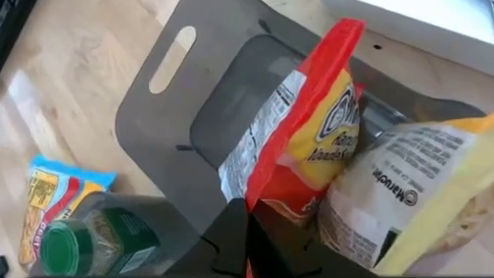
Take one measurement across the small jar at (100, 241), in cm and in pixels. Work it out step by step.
Physical size: about 8.6 cm
Endpoints: (41, 245), (157, 238)
Apparent size = sqrt((157 - 41)^2 + (245 - 238)^2) = 116 px
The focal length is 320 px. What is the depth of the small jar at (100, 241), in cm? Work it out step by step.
Depth = focal length * physical size / apparent size = 320 * 8.6 / 116 = 23.7 cm
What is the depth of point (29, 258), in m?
0.347
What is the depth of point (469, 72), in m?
0.195
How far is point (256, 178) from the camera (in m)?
0.098
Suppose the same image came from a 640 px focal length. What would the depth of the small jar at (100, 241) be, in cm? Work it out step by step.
Depth = focal length * physical size / apparent size = 640 * 8.6 / 116 = 47.4 cm
